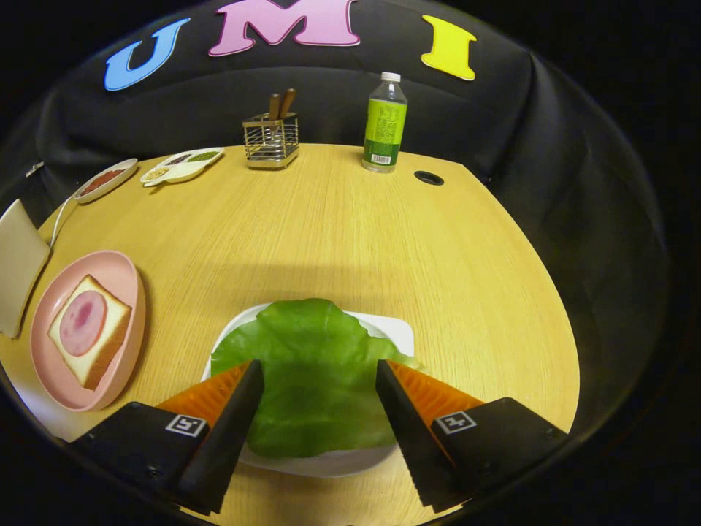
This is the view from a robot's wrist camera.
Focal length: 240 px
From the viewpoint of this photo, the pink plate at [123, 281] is 0.155 m away.
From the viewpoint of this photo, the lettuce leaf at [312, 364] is 0.137 m away.
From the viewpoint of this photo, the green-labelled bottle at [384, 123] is 0.310 m away.
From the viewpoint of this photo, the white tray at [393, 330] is 0.167 m away.
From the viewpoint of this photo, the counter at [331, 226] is 0.262 m away.
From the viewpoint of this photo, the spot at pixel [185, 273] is 0.193 m away.
